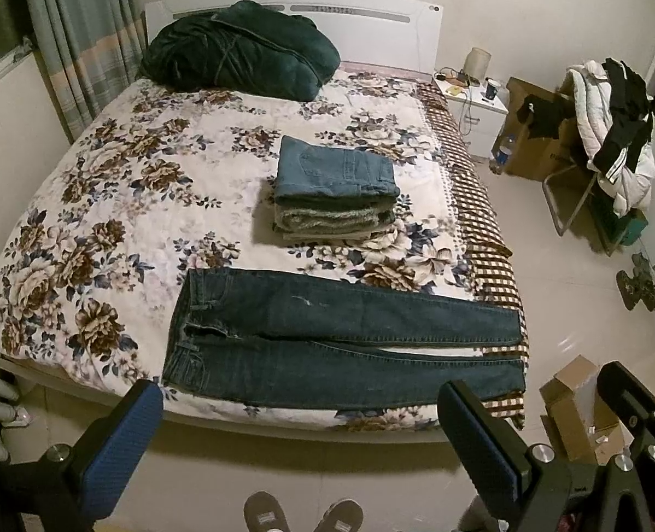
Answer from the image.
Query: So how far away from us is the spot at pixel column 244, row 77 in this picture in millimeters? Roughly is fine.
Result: 1285 millimetres
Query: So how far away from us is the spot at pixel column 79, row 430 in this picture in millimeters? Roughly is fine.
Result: 867 millimetres
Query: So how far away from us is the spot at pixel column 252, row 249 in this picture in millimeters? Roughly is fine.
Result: 846 millimetres
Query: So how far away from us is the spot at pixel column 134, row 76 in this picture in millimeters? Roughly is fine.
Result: 1566 millimetres
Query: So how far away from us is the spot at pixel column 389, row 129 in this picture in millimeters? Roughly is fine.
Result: 1269 millimetres
